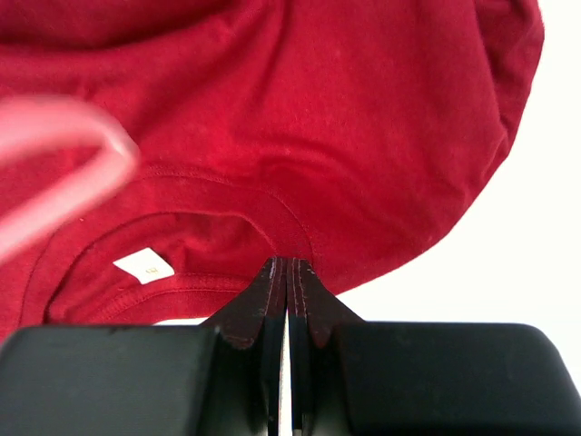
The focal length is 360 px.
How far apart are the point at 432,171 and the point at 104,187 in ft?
0.584

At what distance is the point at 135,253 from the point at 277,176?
95 mm

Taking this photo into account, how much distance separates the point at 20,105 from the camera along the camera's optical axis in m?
0.177

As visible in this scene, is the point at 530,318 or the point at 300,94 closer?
the point at 300,94

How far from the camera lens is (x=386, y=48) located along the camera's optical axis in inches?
6.71

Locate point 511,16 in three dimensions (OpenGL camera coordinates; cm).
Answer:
(10.7, 9.5, -16.8)

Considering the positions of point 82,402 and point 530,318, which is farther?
point 530,318

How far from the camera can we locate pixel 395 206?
0.196 meters

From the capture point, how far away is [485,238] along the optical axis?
8.08 inches

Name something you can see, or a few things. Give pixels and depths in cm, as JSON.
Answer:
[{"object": "label", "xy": [146, 265], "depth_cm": 21.1}]

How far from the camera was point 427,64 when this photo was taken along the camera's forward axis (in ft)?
0.565

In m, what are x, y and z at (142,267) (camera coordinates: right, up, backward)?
(-0.086, -0.030, -0.211)

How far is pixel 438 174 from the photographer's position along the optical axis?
7.48 inches

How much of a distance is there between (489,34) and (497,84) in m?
0.024

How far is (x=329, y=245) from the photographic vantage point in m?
0.200

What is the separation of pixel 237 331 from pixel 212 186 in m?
0.134

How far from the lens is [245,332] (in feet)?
0.236

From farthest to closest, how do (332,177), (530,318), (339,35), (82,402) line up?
(530,318)
(332,177)
(339,35)
(82,402)
